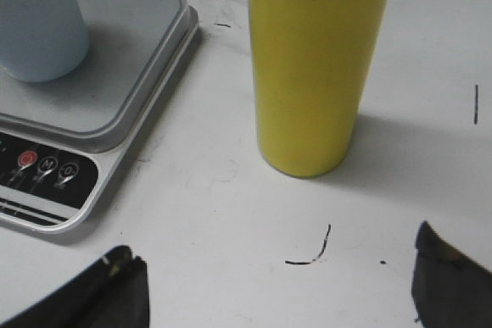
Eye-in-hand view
The lateral move that lines the hand up with the scale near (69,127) is 13 cm to the left.
The estimated depth of the scale from the camera is 26 cm.
